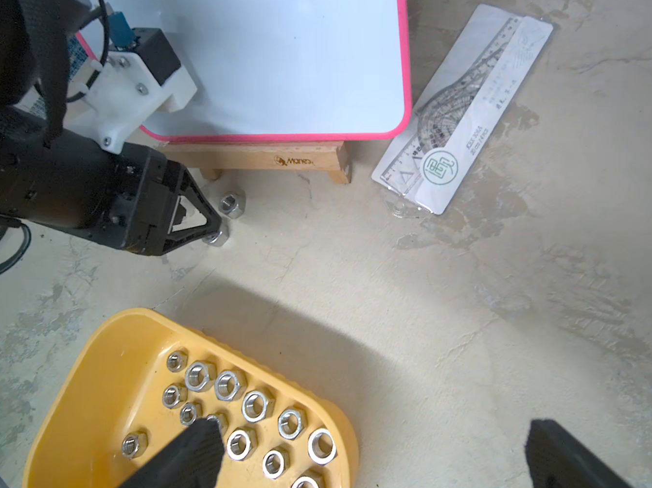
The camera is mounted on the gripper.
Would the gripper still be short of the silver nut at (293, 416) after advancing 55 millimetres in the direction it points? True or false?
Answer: true
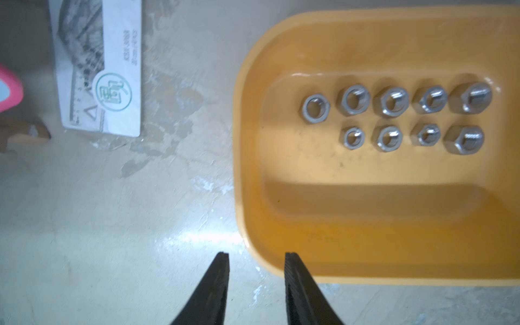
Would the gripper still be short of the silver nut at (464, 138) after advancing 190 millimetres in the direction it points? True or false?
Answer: false
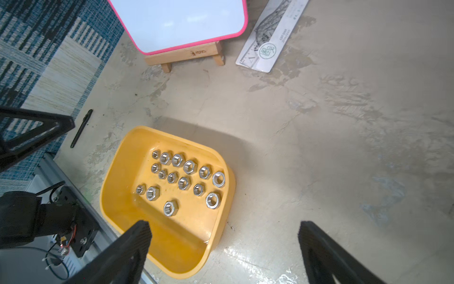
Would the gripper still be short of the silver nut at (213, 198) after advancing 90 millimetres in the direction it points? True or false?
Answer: true
